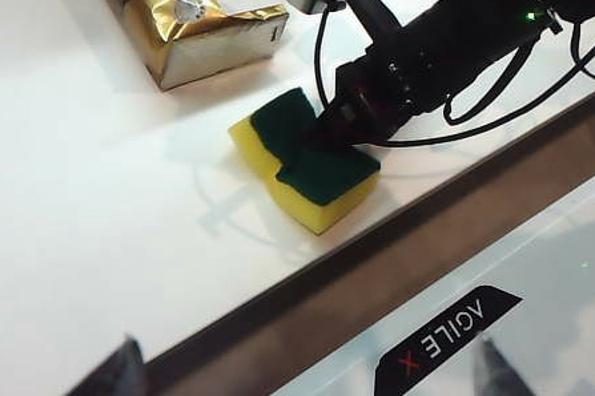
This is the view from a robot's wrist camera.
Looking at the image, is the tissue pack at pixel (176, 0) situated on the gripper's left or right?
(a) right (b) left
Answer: b
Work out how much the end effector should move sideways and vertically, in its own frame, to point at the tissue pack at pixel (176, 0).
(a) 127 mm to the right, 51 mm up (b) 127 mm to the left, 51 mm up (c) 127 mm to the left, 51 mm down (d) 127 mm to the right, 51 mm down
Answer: c
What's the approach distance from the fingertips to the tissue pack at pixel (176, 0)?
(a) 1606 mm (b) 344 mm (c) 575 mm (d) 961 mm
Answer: b
